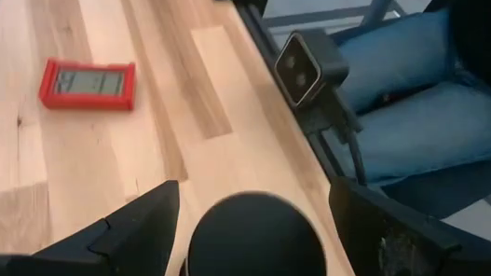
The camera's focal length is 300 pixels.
Report the horizontal and vertical correction that brings the gripper in line with the red rectangle at pixel 88,84. Write numbers in words.
Answer: Left by one hundred sixteen millimetres, up by seventeen millimetres.
From the jaws, how far left or right is the black round disc at pixel 252,252? Write numbers in words.
Answer: Left by three millimetres.
How far does the hand need to go straight ahead to be even with the red rectangle at pixel 88,84? Write numbers in words.
Answer: One hundred twenty-four millimetres.
